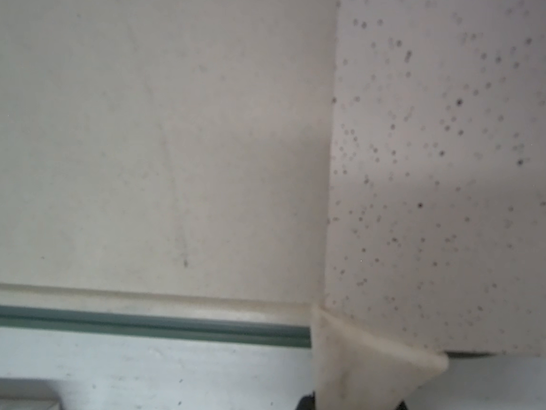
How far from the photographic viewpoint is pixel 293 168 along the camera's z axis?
0.087 m

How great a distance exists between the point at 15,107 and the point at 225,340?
0.264 feet

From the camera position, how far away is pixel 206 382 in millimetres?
109

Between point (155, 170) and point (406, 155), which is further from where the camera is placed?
point (155, 170)

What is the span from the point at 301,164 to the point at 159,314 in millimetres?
61

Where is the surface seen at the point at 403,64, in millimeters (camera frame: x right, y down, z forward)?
(29, -28, 67)

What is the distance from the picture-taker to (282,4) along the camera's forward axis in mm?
82

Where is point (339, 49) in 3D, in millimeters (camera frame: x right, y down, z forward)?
(14, -31, 69)

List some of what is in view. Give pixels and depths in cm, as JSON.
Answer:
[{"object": "white speckled knife", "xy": [478, 146], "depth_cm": 6.6}]

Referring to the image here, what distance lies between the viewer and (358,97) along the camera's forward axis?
0.228 ft

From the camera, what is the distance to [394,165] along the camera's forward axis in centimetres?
7.0

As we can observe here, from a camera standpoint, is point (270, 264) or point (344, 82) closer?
point (344, 82)

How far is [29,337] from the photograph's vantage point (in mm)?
119

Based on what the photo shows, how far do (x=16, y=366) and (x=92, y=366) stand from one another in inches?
1.02

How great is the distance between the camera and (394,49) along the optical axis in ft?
0.221

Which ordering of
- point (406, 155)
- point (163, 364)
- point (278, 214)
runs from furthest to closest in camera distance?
point (163, 364), point (278, 214), point (406, 155)

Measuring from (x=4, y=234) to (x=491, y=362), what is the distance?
0.148 metres

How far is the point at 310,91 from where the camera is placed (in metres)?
0.083
